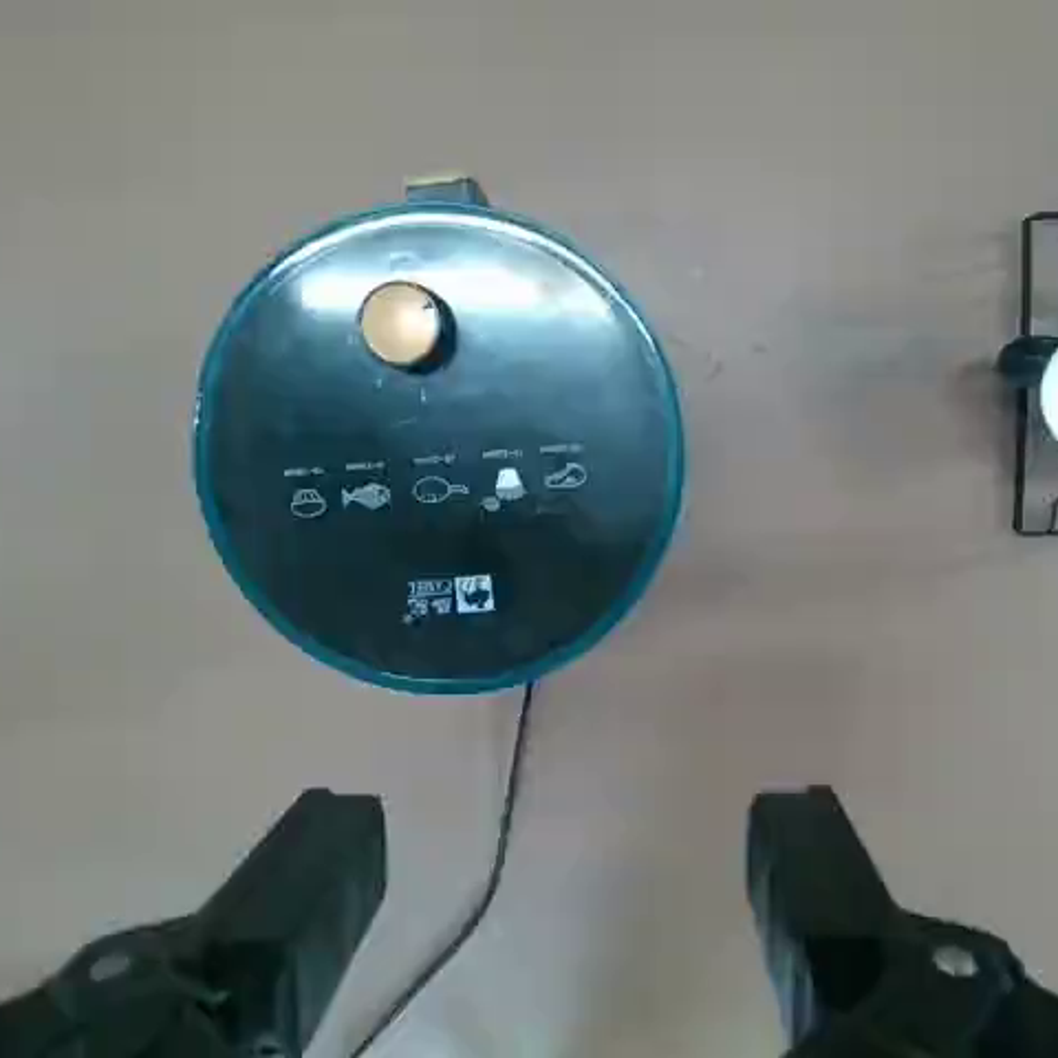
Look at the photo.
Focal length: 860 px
How wide is the round tan knob, for grasping purposes, in cm? Answer: 3.2 cm
